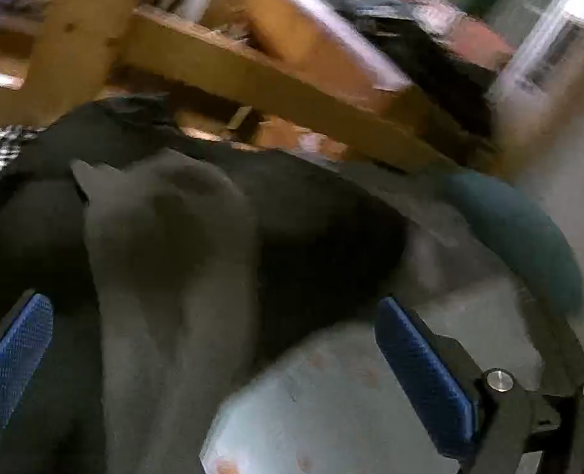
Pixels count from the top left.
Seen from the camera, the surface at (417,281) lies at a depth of 52 cm.
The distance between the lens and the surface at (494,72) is 105 cm.
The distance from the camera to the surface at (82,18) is 33 cm.
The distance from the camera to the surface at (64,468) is 16 cm.
